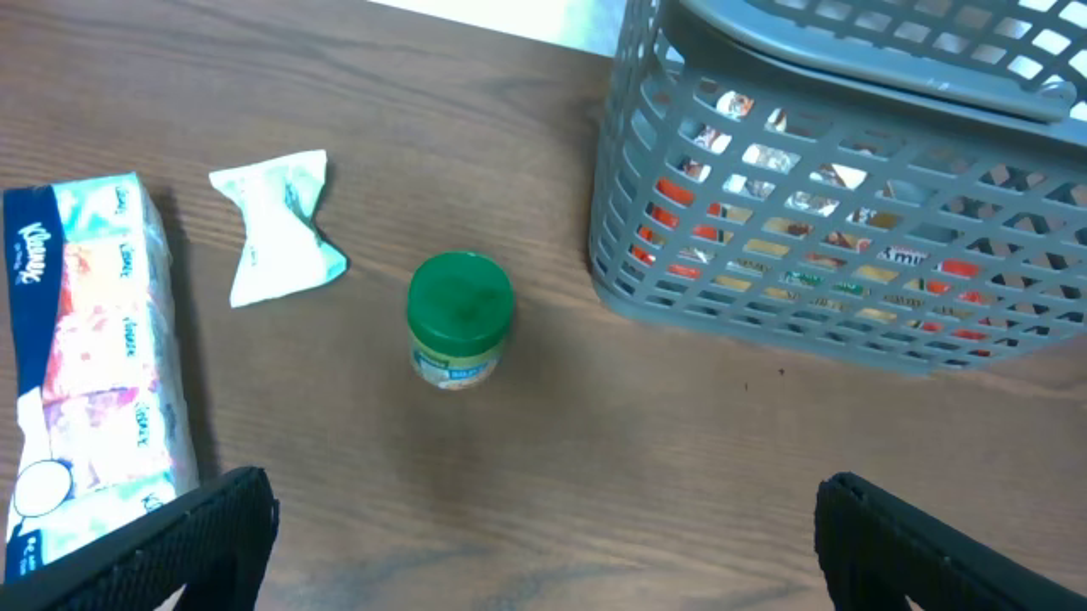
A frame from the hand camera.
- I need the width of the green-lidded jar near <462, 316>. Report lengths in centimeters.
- 6.4 cm.
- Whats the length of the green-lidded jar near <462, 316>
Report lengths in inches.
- 3.8 in.
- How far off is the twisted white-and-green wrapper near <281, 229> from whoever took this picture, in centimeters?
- 38.3 cm.
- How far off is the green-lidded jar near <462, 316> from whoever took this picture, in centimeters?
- 33.6 cm.
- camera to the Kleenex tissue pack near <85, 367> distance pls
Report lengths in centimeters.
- 30.5 cm.
